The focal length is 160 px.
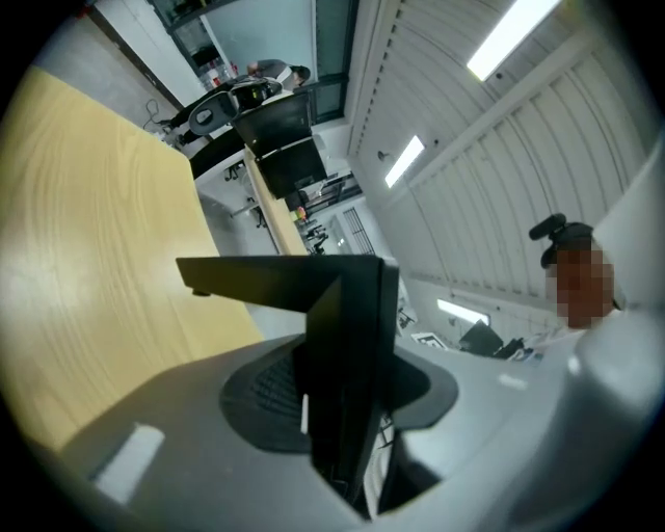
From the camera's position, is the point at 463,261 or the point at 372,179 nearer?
the point at 463,261

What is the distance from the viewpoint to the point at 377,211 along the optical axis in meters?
3.687

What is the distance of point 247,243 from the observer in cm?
194.2

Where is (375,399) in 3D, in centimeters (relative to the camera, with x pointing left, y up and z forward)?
(-2.3, -7.8, 7.0)

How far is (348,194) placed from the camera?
4.377 metres

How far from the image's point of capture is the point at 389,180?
7.477ft

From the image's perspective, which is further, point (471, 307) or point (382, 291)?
point (471, 307)

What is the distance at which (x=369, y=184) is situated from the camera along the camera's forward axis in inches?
140.06

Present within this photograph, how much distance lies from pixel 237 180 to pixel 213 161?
5.371 ft

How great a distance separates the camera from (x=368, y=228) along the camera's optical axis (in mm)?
4666

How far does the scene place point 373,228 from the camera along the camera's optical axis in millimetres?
4665

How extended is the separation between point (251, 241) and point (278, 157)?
1453 millimetres

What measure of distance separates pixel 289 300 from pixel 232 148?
1460 mm

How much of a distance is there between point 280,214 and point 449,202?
2.072 meters

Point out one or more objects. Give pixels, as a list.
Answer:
- tabletop (94,261)

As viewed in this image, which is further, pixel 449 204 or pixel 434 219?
pixel 434 219

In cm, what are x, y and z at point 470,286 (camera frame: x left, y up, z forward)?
(-199.7, -36.7, 186.1)

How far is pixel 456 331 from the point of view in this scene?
7.504 feet
